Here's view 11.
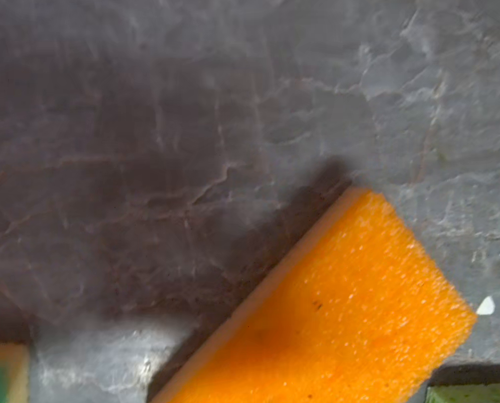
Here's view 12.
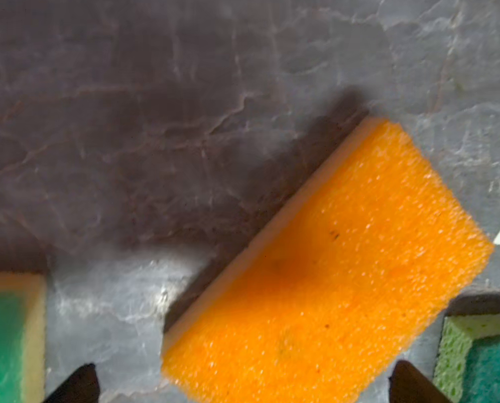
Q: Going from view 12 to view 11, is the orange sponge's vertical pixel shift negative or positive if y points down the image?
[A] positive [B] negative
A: A
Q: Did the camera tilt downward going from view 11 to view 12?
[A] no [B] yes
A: B
